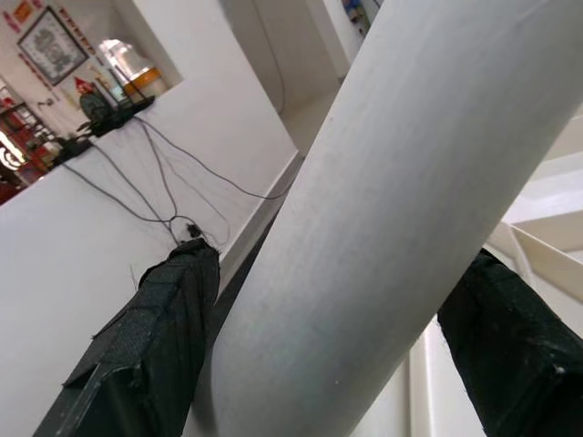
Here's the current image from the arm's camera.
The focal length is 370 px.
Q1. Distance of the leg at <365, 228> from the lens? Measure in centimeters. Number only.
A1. 6.2

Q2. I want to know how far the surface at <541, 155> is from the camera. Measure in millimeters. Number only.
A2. 61

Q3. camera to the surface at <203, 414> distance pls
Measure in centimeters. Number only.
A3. 7.8

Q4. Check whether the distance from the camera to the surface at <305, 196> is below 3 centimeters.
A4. Nope

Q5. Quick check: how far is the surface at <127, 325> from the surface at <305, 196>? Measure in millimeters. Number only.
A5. 41

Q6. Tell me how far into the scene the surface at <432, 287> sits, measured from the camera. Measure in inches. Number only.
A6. 2.6

